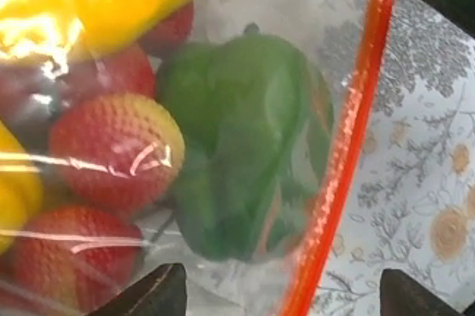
<question>If you covered the half of the photo that doesn't show the zip strip, which half would stay visible, left or right?
A. left B. right</question>
<answer>B</answer>
<question>Would a person facing the camera need to reach to their right to get the zip strip?
A. no B. yes</question>
<answer>A</answer>
